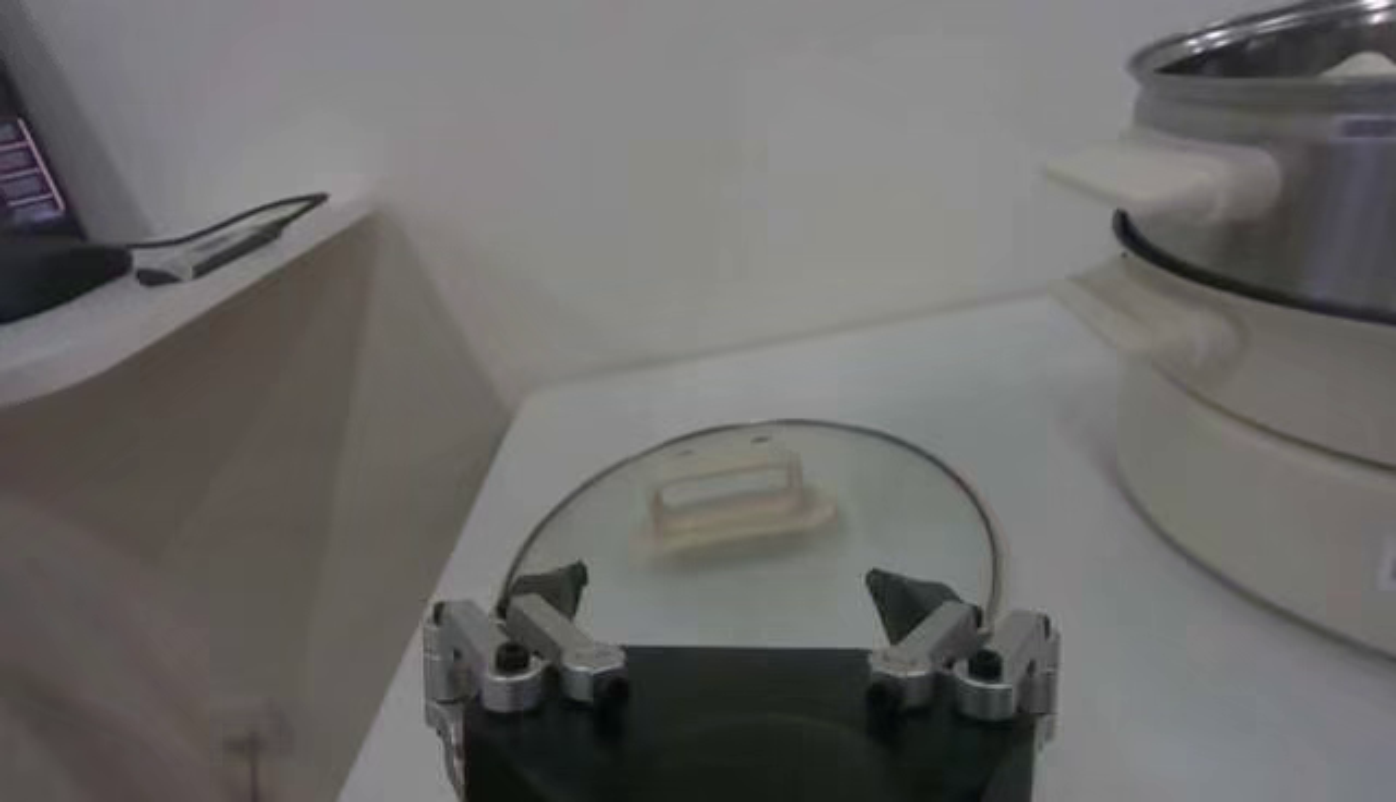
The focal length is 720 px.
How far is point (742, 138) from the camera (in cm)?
56.9
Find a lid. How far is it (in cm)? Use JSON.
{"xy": [729, 532], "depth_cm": 38.2}
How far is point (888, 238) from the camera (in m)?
0.609
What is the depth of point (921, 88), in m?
0.553
